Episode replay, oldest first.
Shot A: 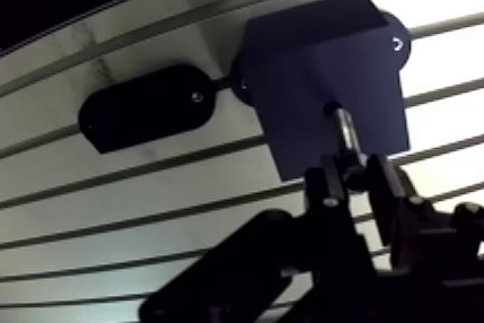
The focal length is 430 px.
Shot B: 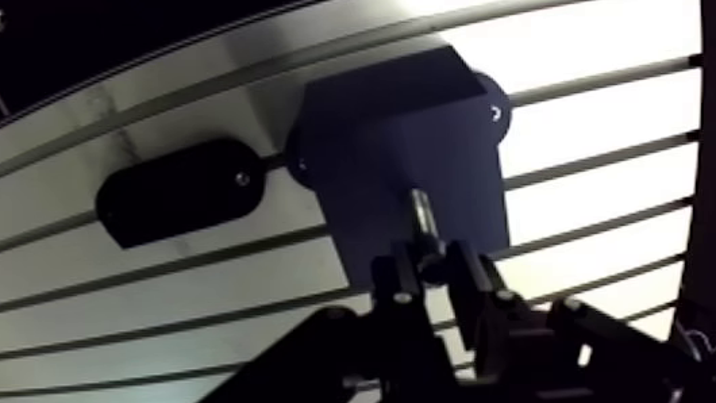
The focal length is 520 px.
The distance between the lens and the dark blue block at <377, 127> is 19.0 centimetres.
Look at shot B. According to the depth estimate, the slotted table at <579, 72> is 24.6 centimetres from the camera.
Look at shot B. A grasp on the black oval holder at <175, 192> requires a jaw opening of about 4.4 centimetres.
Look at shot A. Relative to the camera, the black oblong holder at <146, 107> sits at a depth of 28.2 centimetres.
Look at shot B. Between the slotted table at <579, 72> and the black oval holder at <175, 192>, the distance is 22.6 centimetres.
